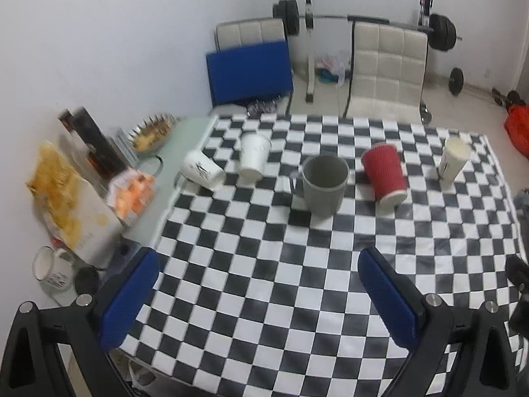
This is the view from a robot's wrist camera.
Is the red cup lost if only the left half of the frame is kept? Answer: yes
With pixel columns counted from the left edge, is the red cup's column minus the centre column positive or negative? Answer: positive
